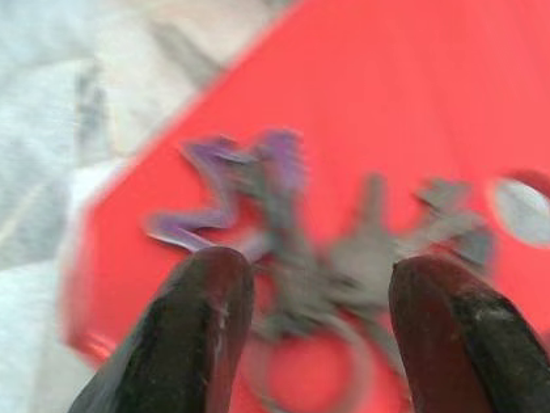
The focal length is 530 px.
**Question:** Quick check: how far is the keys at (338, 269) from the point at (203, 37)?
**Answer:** I get 725 mm.

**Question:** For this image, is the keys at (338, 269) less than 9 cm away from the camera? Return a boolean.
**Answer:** False

